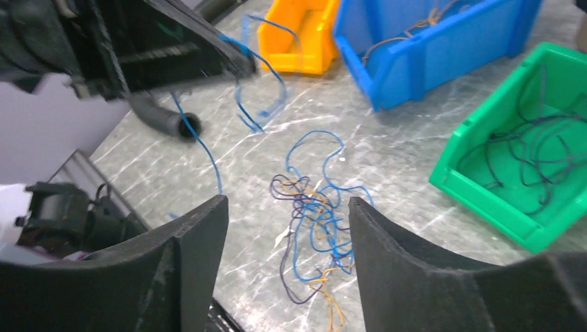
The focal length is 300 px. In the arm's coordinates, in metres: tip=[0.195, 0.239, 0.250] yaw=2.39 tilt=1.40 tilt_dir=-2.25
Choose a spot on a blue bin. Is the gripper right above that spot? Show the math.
Blue bin: at (480, 32)
Where the gripper would land: (371, 277)
Error right in the picture ≈ 0.171 m
Error up in the picture ≈ 0.255 m
Picture right, in the arm's axes = (cos(yaw), sin(yaw)) = (cos(2.39), sin(2.39)) = (-0.731, 0.683)
Picture up, in the arm's axes = (-sin(yaw), cos(yaw)) = (-0.683, -0.731)
Move = error right · picture right + error up · picture up = 0.171 · (-0.731, 0.683) + 0.255 · (-0.683, -0.731) = (-0.299, -0.070) m
New position = tip + move = (0.195, 0.239) + (-0.299, -0.070) = (-0.104, 0.169) m
Distance to move = √((-0.299)² + (-0.070)²) = 0.307 m
Lined up (within 0.02 m)? 0.307 ≥ 0.02, so no
